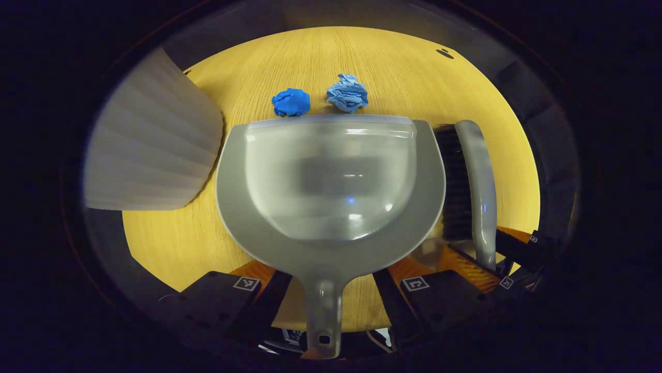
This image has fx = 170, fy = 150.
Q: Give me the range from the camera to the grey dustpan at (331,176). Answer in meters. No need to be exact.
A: Looks like 0.13 m.
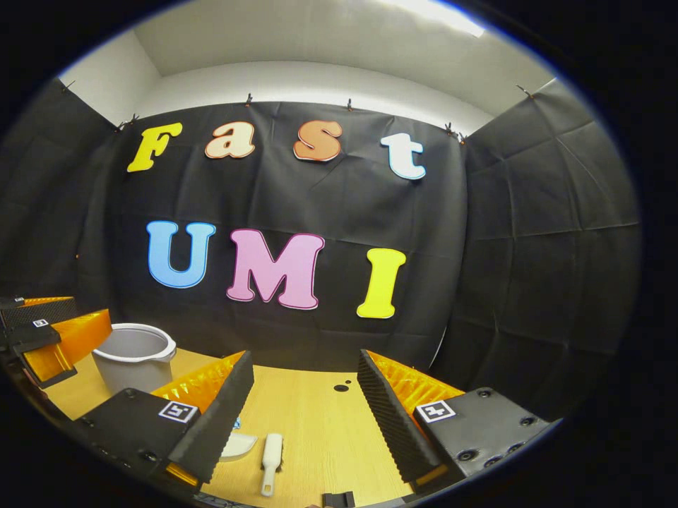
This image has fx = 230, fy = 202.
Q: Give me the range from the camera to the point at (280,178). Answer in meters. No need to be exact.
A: Looks like 0.78 m.
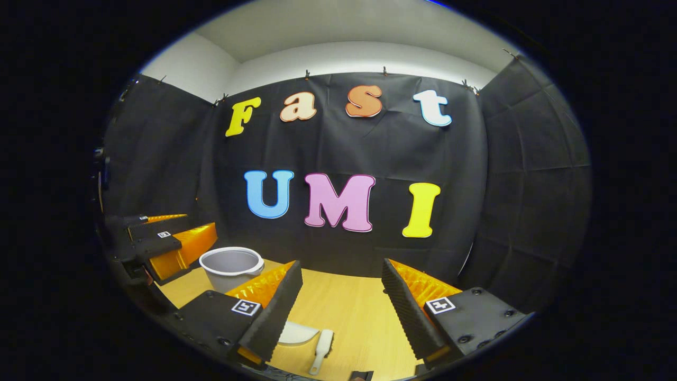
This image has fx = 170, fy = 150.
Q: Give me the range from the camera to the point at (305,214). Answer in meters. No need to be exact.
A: Looks like 0.82 m.
